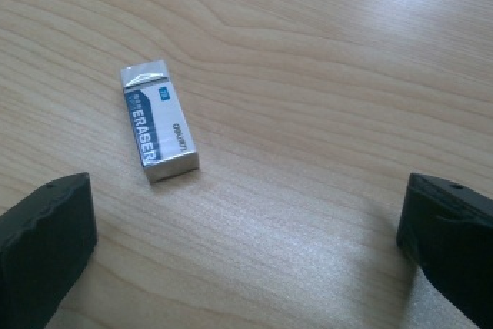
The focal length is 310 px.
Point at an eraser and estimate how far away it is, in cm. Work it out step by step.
Position in the image: (160, 129)
Endpoints: (132, 127), (182, 111)
Apparent size = sqrt((182 - 132)^2 + (127 - 111)^2) = 52 px
Actual size: about 1.7 cm
Distance from the camera = focal length * actual size / apparent size = 310 * 1.7 / 52 = 10.1 cm
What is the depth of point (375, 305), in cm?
8.9
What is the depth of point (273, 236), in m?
0.098
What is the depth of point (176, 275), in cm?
9.2
